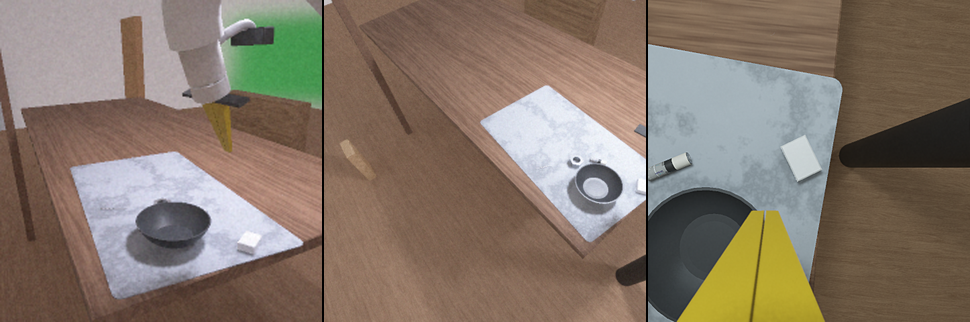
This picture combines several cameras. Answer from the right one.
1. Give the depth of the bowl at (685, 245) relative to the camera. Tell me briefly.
Approximately 12.6 inches.
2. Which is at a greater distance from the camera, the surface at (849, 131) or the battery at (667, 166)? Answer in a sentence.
The surface at (849, 131) sits farther back.
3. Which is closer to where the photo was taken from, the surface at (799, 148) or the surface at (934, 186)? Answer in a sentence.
The surface at (799, 148) is closer to the camera.
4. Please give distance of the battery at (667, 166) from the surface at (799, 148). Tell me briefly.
Close to 5.7 inches.
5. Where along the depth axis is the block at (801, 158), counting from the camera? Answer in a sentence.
It's 12.6 inches away.
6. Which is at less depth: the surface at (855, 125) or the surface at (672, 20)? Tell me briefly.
The surface at (672, 20), it seems.
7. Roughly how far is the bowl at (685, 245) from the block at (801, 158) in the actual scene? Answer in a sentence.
That's roughly 6.3 inches.
